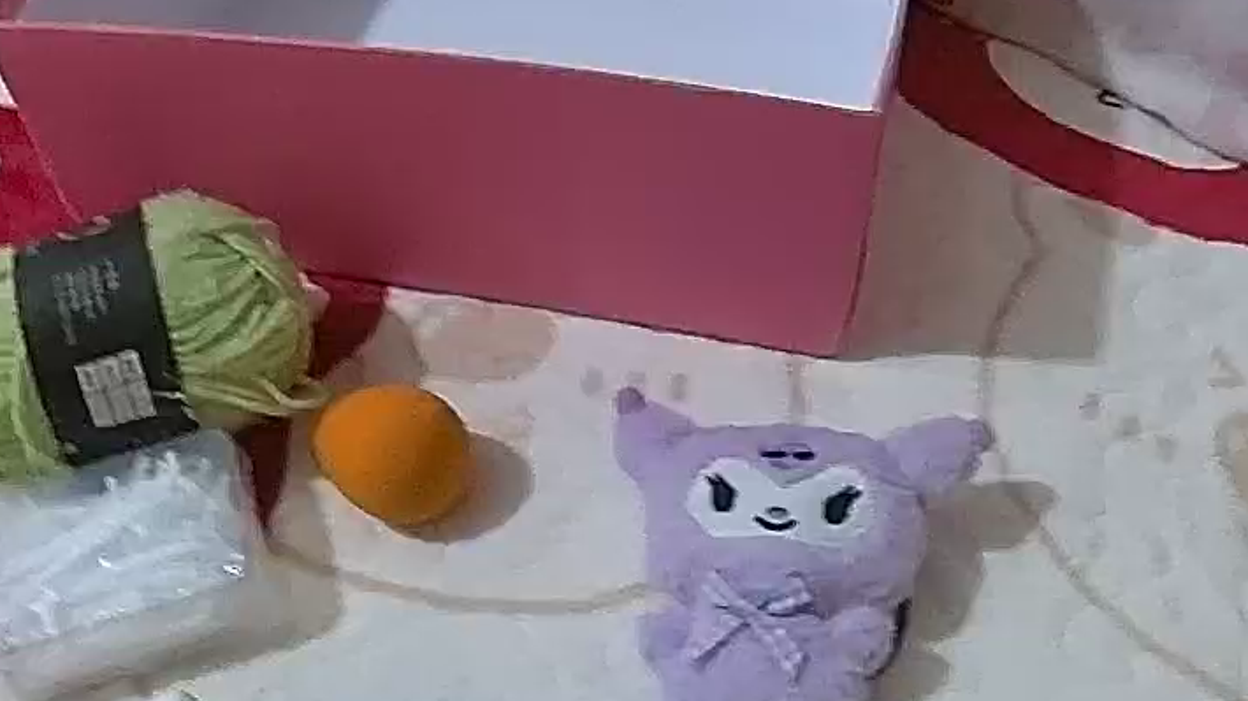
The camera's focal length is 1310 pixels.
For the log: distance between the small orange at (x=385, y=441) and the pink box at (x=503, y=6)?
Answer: 233 mm.
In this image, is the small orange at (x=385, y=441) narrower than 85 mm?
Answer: Yes.
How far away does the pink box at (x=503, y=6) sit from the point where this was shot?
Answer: 509 mm.
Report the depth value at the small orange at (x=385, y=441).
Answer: 370 mm.
